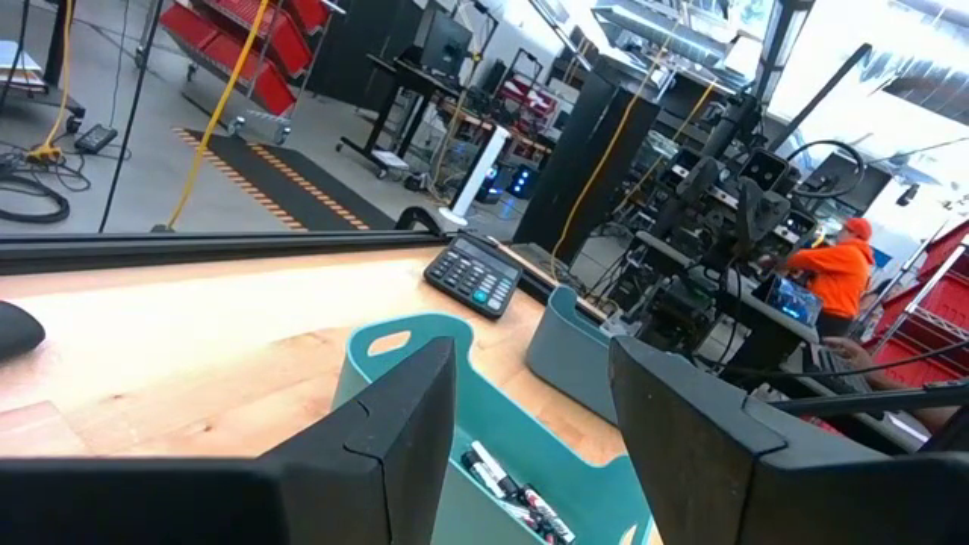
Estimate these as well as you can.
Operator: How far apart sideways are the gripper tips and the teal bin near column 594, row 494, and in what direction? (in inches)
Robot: 2.6 inches to the right, approximately.
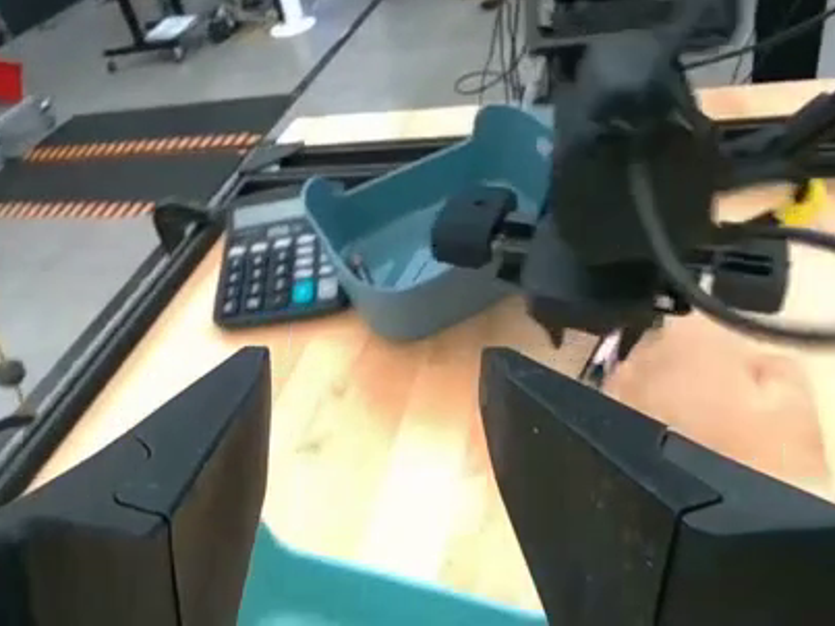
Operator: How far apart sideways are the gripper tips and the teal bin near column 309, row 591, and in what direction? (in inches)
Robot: 0.7 inches to the left, approximately.
